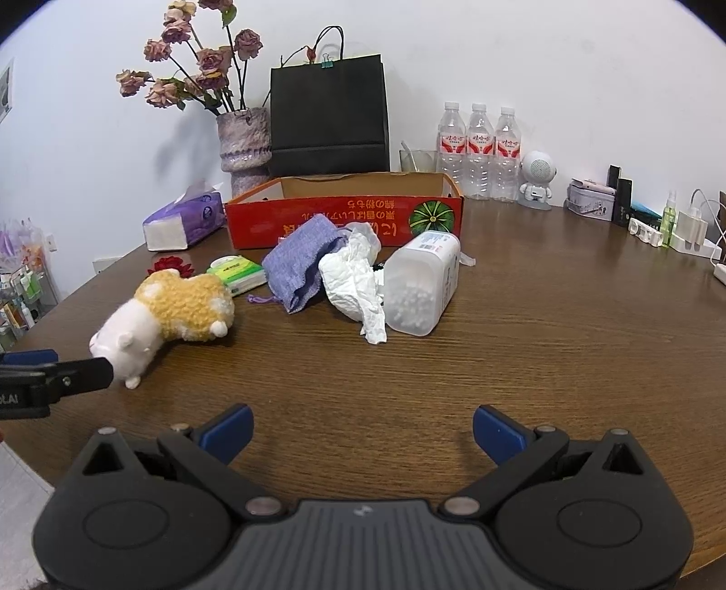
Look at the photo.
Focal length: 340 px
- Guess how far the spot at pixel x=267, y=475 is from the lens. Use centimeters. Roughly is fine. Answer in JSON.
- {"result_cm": 17}
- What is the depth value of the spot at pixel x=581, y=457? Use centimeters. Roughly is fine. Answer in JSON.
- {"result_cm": 7}
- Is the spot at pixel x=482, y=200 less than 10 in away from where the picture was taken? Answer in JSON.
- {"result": false}
